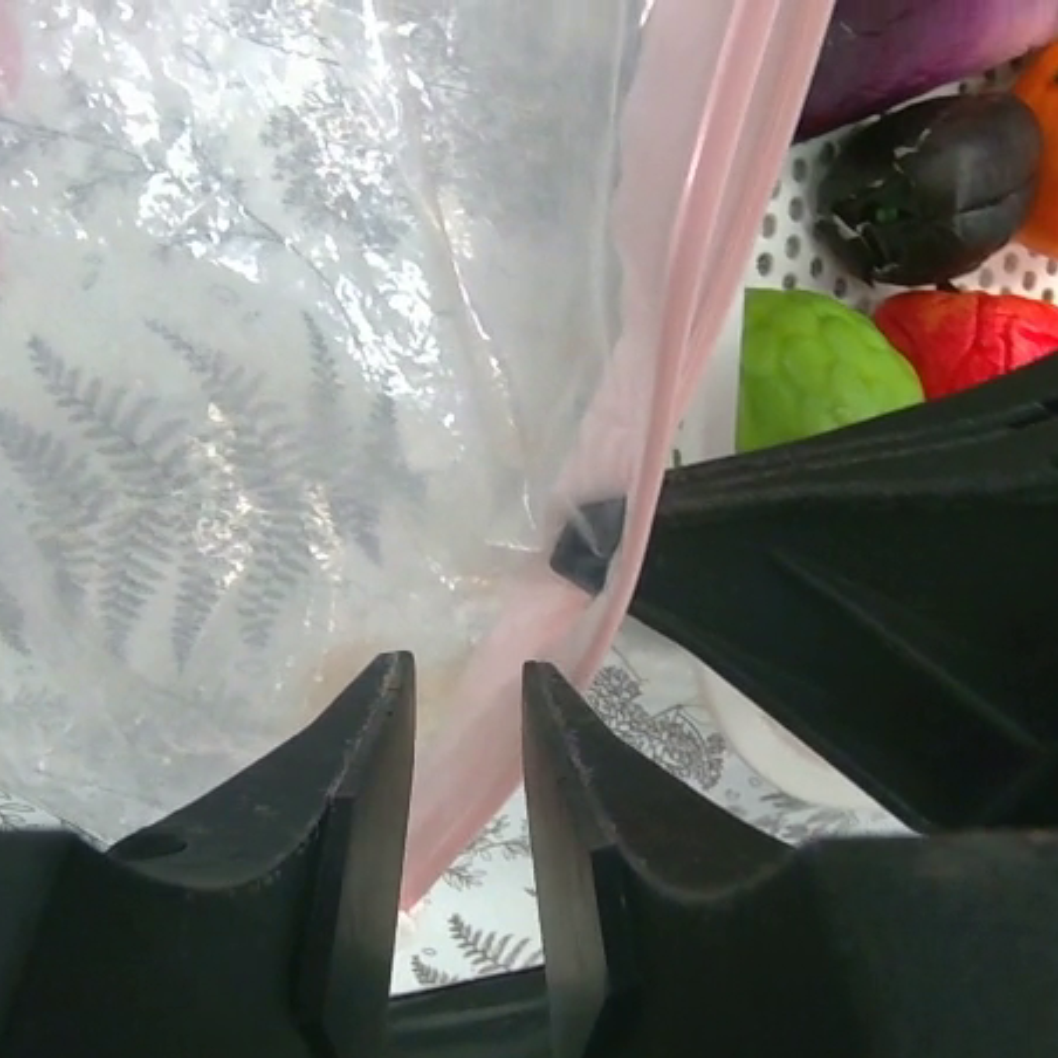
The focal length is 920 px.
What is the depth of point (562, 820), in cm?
8.3
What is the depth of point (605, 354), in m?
0.292
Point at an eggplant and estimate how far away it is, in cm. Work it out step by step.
Location: (925, 193)
Edges: (928, 101), (928, 284)
Size in the image = 284 − 101 = 183 px
Real size ≈ 5.1 cm
Distance from the camera = focal length × real size ÷ size in the image = 920 × 5.1 ÷ 183 = 25.6 cm
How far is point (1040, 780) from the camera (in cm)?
12.8
